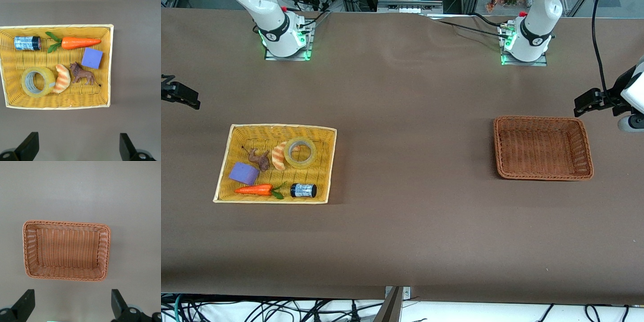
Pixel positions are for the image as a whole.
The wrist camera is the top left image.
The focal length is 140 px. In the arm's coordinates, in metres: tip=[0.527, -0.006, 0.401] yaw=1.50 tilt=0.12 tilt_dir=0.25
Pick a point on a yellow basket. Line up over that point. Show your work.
Yellow basket: at (109, 64)
Spot straight below the gripper: (82, 79)
Error right in the image ≈ 0.098 m
Error up in the image ≈ 0.060 m
Image right, in the arm's axes = (cos(yaw), sin(yaw)) = (cos(1.50), sin(1.50)) = (0.071, 0.997)
Image up, in the arm's axes = (-sin(yaw), cos(yaw)) = (-0.997, 0.071)
Move = error right × image right + error up × image up = 0.098 × (0.071, 0.997) + 0.060 × (-0.997, 0.071) = (-0.053, 0.102) m
Target = tip + move = (0.527, -0.006) + (-0.053, 0.102) = (0.474, 0.096) m
Length of the move = √((-0.053)² + 0.102²) = 0.115 m
Lined up before the move (within 0.02 m)? 0.115 ≥ 0.02, so no
